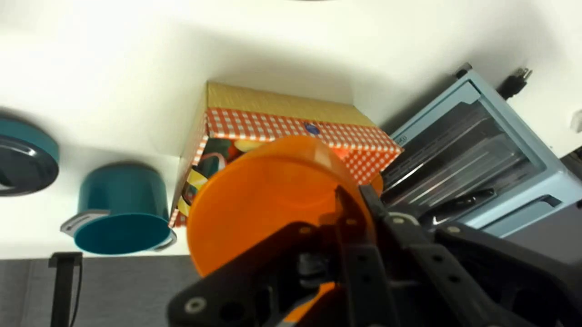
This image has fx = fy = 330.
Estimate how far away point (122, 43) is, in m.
0.312
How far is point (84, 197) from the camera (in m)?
0.424
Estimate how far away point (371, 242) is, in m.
0.112
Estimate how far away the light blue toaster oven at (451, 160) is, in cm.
44.8
